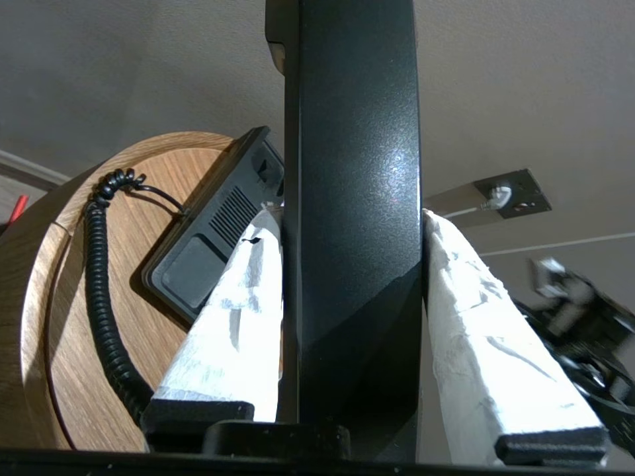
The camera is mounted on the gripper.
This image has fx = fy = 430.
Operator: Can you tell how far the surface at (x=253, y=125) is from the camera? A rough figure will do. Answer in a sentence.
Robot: Relative to the camera, the surface at (x=253, y=125) sits at a depth of 59 cm.
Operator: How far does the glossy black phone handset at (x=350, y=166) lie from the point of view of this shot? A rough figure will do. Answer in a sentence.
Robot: From the viewpoint of this photo, the glossy black phone handset at (x=350, y=166) is 10 cm away.
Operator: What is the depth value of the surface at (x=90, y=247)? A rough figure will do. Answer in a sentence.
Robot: The scene depth at the surface at (x=90, y=247) is 34 cm.
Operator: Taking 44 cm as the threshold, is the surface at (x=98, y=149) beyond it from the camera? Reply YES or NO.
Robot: YES
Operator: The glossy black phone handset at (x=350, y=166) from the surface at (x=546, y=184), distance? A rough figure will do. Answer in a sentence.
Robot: The Euclidean distance from the glossy black phone handset at (x=350, y=166) to the surface at (x=546, y=184) measures 74 cm.
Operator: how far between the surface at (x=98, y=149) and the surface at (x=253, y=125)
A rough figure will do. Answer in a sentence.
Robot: The surface at (x=98, y=149) and the surface at (x=253, y=125) sit about 25 cm from each other.
